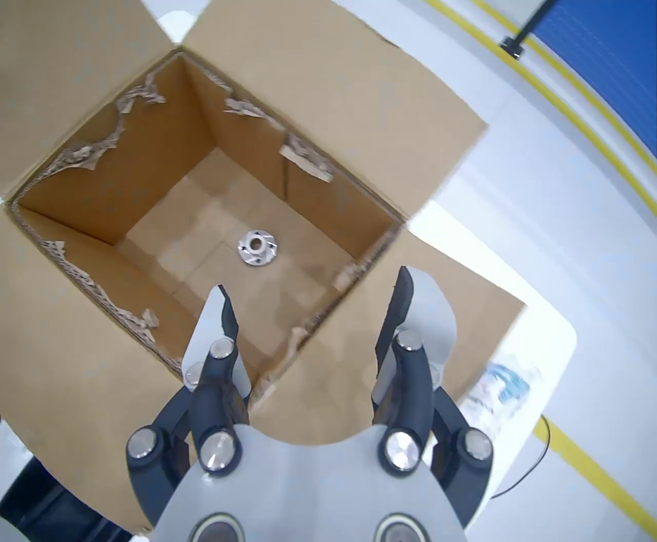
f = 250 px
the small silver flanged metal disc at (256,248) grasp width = 5.8 cm.
